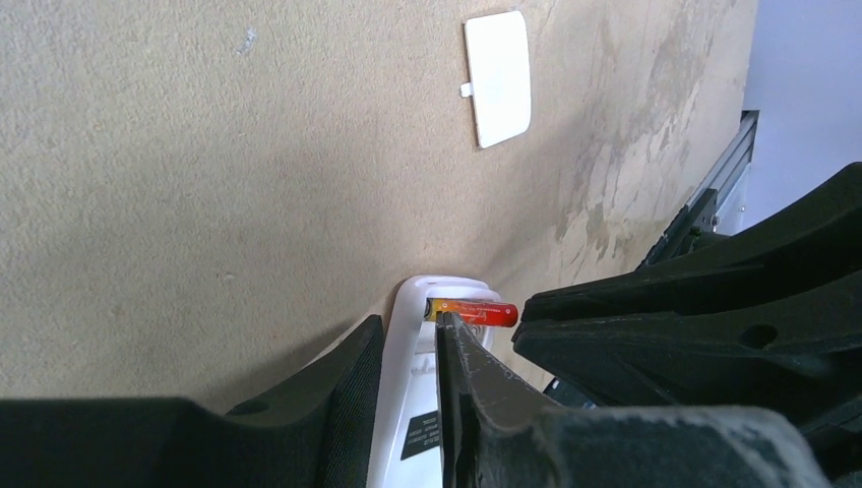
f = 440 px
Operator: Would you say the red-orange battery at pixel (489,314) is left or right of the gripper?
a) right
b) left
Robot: a) right
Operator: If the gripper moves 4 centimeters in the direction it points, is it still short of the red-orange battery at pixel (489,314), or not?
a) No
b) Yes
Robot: a) No
